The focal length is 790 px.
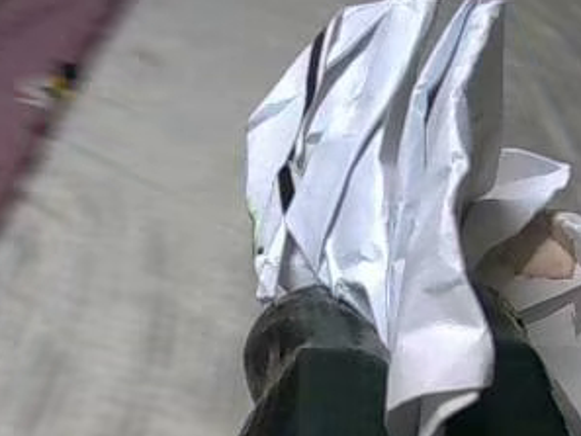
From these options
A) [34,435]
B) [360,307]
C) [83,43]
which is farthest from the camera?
[83,43]

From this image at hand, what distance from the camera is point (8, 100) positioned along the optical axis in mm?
939

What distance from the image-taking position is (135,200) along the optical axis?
2.634 ft

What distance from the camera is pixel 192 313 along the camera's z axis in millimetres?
658

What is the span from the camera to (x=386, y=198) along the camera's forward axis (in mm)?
102

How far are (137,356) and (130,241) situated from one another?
0.155 meters

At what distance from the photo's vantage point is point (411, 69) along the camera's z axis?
108 millimetres

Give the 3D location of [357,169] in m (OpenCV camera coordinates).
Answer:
(0.009, -0.006, 0.109)

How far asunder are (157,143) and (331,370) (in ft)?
2.753

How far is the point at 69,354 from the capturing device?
0.629 m

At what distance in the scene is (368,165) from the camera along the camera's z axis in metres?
0.107

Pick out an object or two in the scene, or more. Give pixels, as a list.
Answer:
- crumpled white paper [484,227]

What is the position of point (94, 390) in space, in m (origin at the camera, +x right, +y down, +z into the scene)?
(-0.146, 0.130, 0.597)

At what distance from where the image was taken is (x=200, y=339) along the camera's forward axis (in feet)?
2.069

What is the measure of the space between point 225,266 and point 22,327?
17.5 centimetres

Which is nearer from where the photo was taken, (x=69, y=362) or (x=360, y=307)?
(x=360, y=307)

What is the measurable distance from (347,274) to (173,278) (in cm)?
60.8

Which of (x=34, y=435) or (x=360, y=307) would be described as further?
(x=34, y=435)
